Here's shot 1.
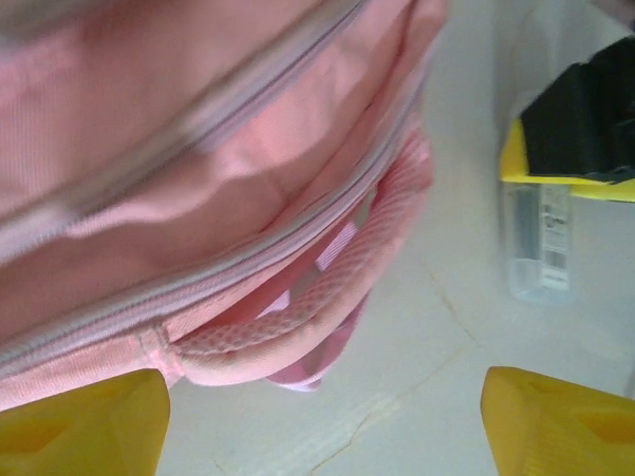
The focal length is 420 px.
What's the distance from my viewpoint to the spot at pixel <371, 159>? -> 14.0 centimeters.
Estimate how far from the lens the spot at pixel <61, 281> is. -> 11.1 centimeters.
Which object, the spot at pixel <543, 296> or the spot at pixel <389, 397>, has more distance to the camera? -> The spot at pixel <543, 296>.
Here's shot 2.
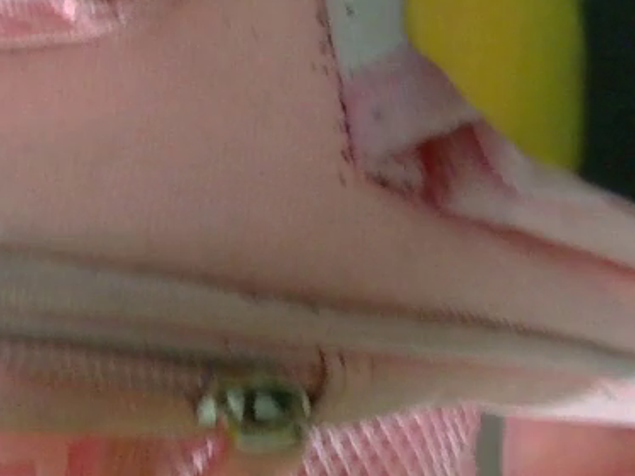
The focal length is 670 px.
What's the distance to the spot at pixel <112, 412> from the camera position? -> 6.8 centimeters.
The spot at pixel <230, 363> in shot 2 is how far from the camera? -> 7.0 centimeters.
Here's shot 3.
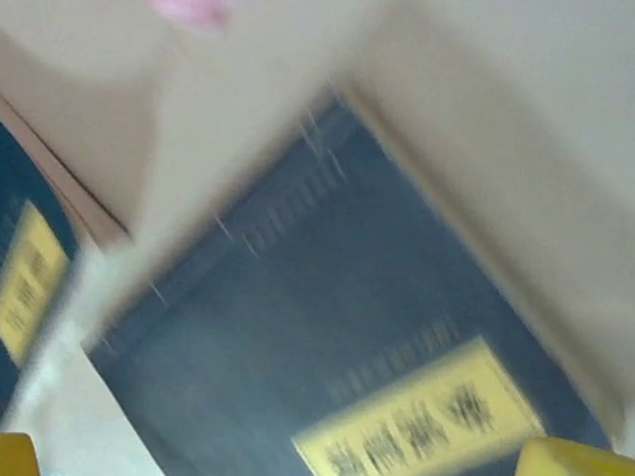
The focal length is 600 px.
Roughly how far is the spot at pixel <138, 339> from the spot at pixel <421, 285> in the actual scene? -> 13.7 centimeters.
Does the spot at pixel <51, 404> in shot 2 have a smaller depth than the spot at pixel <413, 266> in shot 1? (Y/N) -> Y.
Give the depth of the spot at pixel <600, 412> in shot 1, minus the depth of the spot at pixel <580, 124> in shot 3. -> -8.8 centimeters.
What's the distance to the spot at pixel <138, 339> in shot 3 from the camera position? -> 25.8 centimeters.
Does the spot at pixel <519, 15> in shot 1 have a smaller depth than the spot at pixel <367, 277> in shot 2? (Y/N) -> N.
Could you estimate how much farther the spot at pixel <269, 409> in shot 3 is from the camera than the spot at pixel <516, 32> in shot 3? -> 7.5 centimeters.
